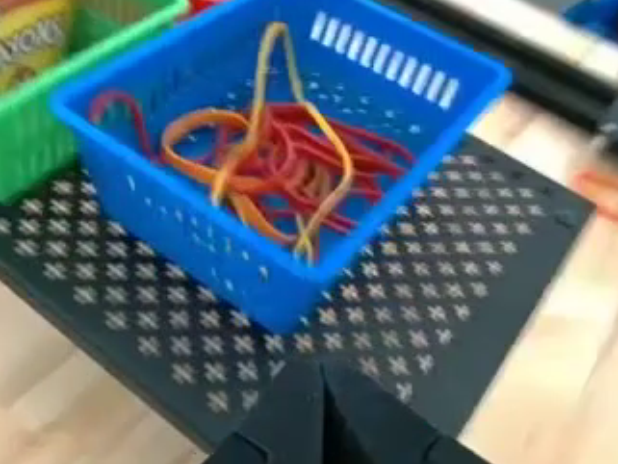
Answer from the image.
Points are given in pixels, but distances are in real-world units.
Distance (pixel column 99, row 49, pixel column 29, row 426) = 0.206 m
spatial distance pixel column 20, row 126 to pixel column 10, row 154 = 0.014 m
pixel column 83, row 335 camera range = 0.212 m
depth reading for pixel column 180, row 341 = 0.218 m
estimated depth of pixel column 599, row 116 = 0.608 m
